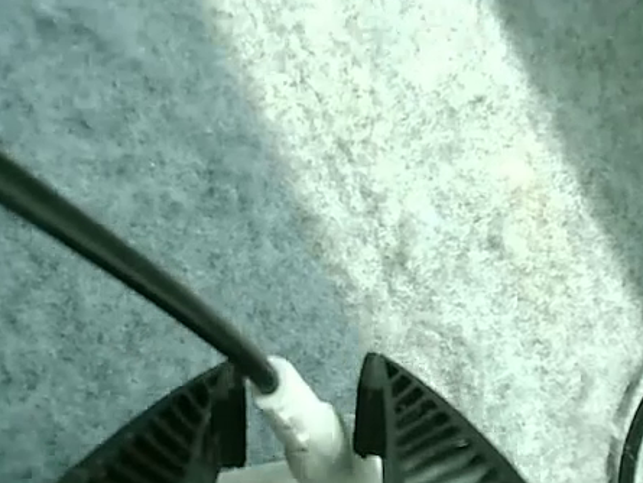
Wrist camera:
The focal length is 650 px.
Looking at the white two-prong plug near (315, 459) and point (314, 162), what sits nearer the lens is the white two-prong plug near (315, 459).
From the lens, point (68, 295) is about 0.140 meters away.
Of the two, point (377, 100) and point (81, 204), the farther is point (377, 100).
Point (506, 99) sits 0.181 meters from the camera.
The vector from point (314, 162) to the white two-prong plug near (315, 459) has a length of 0.076 meters.
